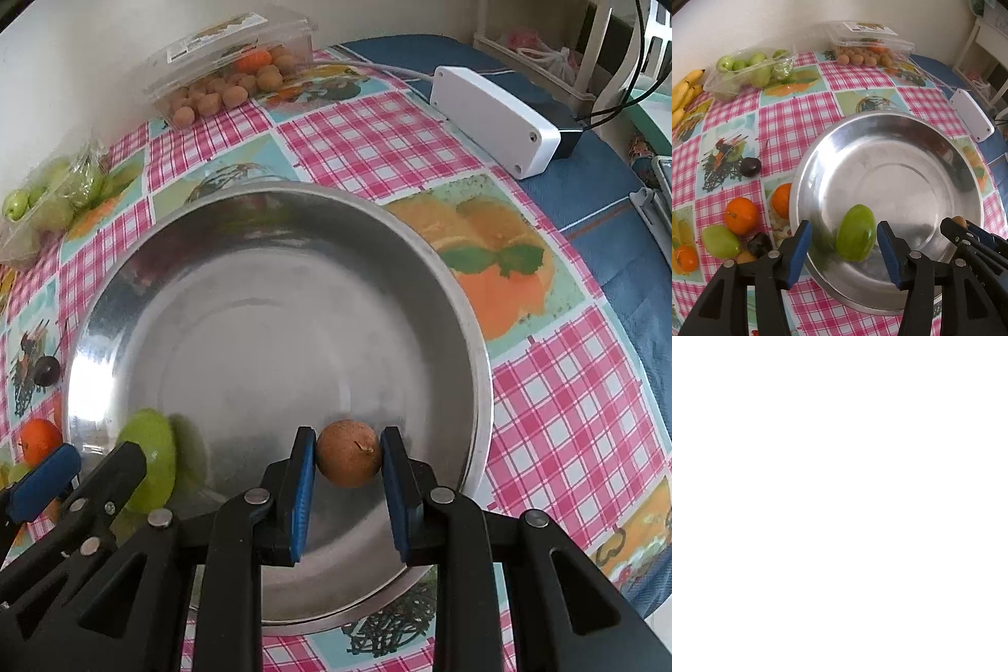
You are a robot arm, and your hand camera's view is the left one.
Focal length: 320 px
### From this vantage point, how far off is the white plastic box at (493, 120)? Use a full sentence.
The camera sees the white plastic box at (493, 120) at a depth of 17.6 cm.

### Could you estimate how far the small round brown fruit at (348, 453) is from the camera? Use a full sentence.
The z-distance from the camera to the small round brown fruit at (348, 453) is 10.5 cm.

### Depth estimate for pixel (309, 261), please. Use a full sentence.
Along the camera's viewing axis, pixel (309, 261) is 18.2 cm out.

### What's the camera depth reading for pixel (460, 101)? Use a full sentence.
The depth at pixel (460, 101) is 19.4 cm.

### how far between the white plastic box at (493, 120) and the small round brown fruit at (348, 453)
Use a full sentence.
Going straight from the white plastic box at (493, 120) to the small round brown fruit at (348, 453) covers 24.5 cm.

